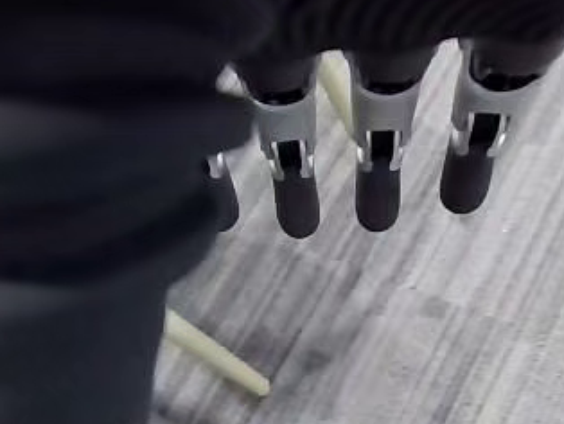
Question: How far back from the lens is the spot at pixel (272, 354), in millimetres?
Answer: 679 mm.

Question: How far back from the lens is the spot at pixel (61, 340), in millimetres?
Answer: 67 mm.

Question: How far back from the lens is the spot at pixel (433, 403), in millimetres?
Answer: 570 mm.

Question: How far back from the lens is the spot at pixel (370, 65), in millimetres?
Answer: 134 mm.

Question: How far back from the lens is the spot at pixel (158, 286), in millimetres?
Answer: 72 mm.

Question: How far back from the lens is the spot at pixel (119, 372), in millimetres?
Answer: 78 mm.

